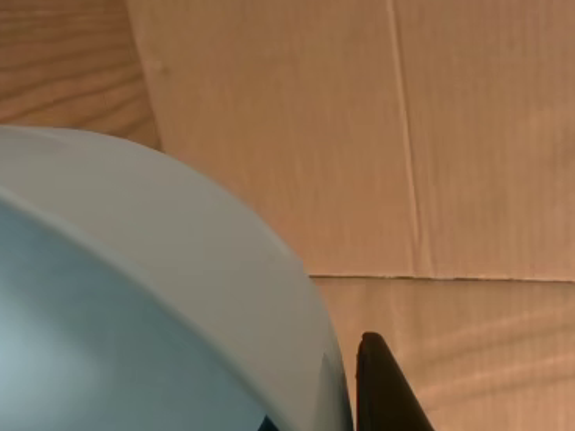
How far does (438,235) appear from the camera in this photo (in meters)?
0.295

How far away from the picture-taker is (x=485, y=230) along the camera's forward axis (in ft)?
0.926

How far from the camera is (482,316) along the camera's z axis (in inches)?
11.95

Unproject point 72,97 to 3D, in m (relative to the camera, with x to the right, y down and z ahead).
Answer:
(-0.115, -0.064, 0.286)

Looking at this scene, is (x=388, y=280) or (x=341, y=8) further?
(x=388, y=280)

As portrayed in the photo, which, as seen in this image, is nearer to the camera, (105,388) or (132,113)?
(105,388)

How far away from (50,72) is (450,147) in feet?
0.706

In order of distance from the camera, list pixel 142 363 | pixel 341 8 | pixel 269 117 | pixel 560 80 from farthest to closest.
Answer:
pixel 269 117 > pixel 341 8 > pixel 560 80 > pixel 142 363

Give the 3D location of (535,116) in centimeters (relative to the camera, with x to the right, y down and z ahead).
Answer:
(12.9, -5.2, 24.9)

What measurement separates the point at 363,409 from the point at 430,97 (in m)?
0.231

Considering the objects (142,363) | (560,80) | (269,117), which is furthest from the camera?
(269,117)

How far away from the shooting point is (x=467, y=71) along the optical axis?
25.4 centimetres

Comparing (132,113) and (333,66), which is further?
(132,113)

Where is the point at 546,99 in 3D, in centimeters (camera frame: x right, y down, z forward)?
(13.2, -5.9, 24.3)

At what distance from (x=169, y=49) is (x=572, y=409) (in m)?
0.338

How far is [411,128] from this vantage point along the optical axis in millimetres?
278

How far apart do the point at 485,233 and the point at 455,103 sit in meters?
0.077

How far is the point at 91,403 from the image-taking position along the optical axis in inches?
4.91

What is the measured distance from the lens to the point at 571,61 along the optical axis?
9.14 inches

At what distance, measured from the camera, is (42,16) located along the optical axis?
0.269 m

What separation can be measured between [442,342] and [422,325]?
0.017 m

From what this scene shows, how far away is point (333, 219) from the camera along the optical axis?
320 millimetres

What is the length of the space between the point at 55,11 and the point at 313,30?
0.445 ft
